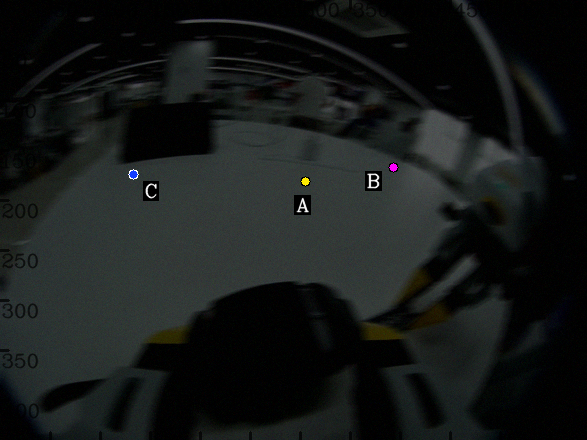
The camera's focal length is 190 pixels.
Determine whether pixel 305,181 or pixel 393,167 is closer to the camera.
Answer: pixel 305,181
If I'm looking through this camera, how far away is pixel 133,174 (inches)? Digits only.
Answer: 11
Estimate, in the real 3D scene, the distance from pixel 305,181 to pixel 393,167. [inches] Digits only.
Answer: 26
